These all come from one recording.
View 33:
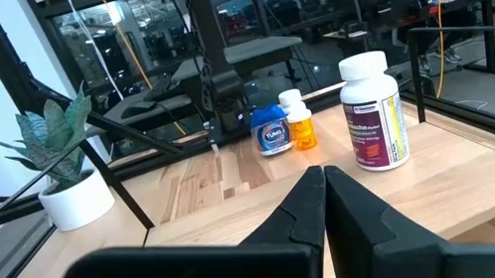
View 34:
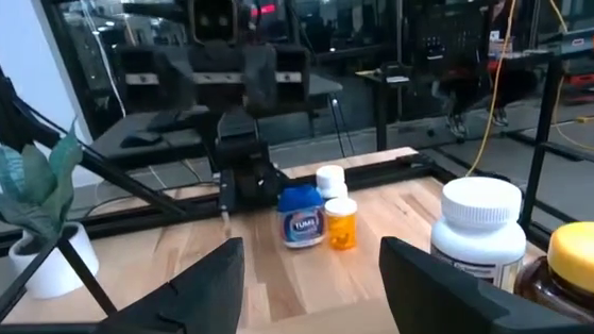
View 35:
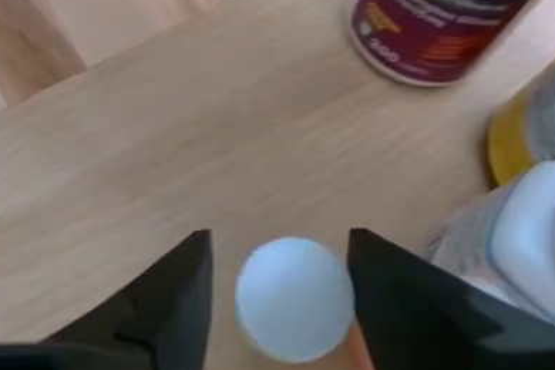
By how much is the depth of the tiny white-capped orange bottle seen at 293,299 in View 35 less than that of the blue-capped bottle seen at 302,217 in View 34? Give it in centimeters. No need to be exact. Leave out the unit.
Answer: 39
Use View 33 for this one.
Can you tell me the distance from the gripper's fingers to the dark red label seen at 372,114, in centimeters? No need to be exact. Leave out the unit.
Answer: 24
